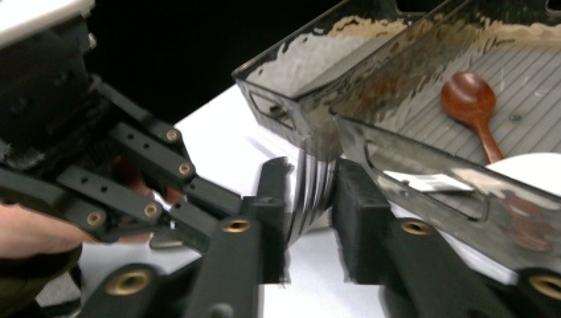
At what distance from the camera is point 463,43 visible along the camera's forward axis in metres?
0.29

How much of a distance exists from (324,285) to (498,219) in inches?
4.51

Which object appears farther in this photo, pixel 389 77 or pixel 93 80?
pixel 389 77

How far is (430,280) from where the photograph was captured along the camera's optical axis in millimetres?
53

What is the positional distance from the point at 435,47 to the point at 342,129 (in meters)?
0.14

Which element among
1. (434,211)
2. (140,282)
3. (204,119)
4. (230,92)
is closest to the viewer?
(140,282)

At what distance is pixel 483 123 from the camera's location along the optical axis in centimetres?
23.5

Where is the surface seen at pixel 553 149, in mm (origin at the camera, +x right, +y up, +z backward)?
(203, 7, -212)

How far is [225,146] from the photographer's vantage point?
0.39 metres

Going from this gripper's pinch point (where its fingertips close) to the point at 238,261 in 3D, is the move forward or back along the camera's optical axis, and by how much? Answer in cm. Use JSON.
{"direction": "back", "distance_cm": 5.6}

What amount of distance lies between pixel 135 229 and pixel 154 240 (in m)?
0.18

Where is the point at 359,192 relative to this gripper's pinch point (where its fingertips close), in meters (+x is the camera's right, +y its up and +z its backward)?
(0.013, -0.003, 0.033)

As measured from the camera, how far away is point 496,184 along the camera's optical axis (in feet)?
0.45

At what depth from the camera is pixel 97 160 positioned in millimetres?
153

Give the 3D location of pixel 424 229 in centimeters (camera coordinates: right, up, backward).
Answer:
(3.5, -1.7, -6.9)

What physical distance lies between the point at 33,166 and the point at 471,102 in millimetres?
311

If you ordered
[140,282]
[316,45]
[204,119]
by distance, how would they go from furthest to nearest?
[204,119]
[316,45]
[140,282]

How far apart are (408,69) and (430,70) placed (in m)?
0.03

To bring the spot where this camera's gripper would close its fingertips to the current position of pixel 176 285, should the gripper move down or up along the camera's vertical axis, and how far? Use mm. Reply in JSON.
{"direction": "down", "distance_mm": 21}

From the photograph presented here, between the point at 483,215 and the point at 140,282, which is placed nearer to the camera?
the point at 140,282

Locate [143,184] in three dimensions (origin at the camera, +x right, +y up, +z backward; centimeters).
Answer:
(-8.4, -1.6, -17.6)

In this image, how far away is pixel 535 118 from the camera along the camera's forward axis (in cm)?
23.7

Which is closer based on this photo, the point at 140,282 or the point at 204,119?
the point at 140,282

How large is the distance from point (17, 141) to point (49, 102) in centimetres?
2.1

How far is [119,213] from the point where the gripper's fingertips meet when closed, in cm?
8.7

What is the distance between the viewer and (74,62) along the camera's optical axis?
136mm

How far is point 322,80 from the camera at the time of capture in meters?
0.42
